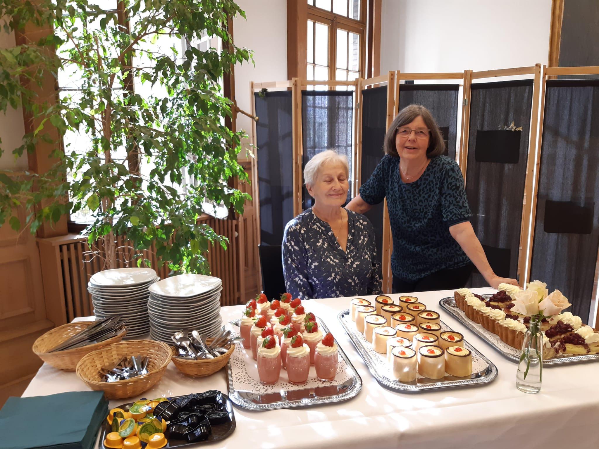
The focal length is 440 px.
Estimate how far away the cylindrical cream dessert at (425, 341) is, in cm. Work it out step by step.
Opposite edges: (412, 345), (438, 337)
Real span ≈ 8.6 cm
Apparent span = √((438 - 412)² + (345 - 337)²) = 27 px
Depth = focal length × real span / apparent span = 440 × 8.6 / 27 = 140.1 cm
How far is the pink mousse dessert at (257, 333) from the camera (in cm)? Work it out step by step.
Opposite edges: (265, 316), (252, 356)
Real span ≈ 13.9 cm
Apparent span = √((265 - 252)² + (356 - 316)²) = 42 px
Depth = focal length × real span / apparent span = 440 × 13.9 / 42 = 145.6 cm
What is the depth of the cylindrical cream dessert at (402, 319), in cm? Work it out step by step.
Opposite edges: (390, 322), (414, 317)
Real span ≈ 8.7 cm
Apparent span = √((414 - 390)² + (322 - 317)²) = 25 px
Depth = focal length × real span / apparent span = 440 × 8.7 / 25 = 153.1 cm
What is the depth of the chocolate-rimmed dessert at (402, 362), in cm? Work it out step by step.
Opposite edges: (403, 346), (403, 382)
Real span ≈ 10.6 cm
Apparent span = 382 - 346 = 36 px
Depth = focal length × real span / apparent span = 440 × 10.6 / 36 = 129.6 cm
